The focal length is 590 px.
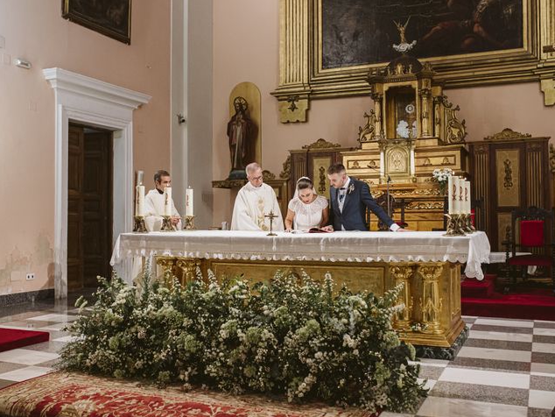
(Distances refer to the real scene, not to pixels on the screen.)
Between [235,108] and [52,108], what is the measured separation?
4260 mm

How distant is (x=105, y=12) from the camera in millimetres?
10106

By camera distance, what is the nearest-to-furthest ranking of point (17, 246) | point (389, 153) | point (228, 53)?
point (17, 246), point (389, 153), point (228, 53)

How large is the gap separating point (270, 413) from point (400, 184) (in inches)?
283

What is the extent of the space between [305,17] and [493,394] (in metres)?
9.72

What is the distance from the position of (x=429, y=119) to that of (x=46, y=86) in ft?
20.6

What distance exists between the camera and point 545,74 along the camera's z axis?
10.3m

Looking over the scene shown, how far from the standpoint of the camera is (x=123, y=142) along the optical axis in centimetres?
1050

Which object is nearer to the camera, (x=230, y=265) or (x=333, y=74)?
(x=230, y=265)

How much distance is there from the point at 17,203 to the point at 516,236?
8.07m

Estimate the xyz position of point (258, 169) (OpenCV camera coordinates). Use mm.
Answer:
(-209, -434, 6602)

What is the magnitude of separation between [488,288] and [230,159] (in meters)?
6.38

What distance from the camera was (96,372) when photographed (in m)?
4.14

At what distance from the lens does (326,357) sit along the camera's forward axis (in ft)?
11.2

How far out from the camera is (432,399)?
12.0ft

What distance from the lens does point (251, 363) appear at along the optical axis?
365 cm

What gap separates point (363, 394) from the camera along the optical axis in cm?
341

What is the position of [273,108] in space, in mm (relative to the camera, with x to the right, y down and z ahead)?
(-82, -2085, 12336)

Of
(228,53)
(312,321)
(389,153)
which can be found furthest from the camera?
(228,53)

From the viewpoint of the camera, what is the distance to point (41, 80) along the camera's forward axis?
8.83 m

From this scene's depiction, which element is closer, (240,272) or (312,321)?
(312,321)

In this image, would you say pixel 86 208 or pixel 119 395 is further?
pixel 86 208

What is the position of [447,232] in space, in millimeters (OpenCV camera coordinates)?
(1395, 197, 4857)
